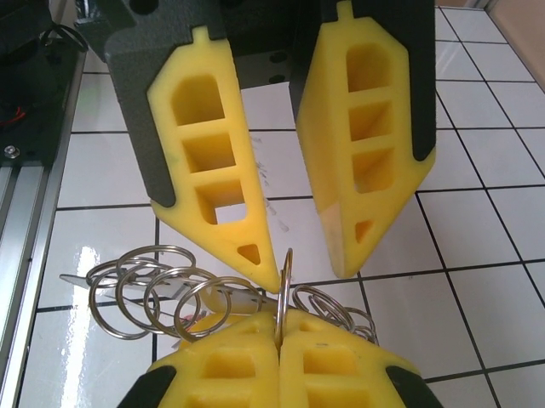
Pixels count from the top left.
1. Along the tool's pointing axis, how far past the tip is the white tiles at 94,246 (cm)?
about 20.2 centimeters
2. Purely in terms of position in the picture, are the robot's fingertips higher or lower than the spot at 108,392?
higher
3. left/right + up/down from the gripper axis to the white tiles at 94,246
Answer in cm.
17.4 centimeters to the left; 10.5 centimeters down
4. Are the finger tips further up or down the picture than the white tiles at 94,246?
down
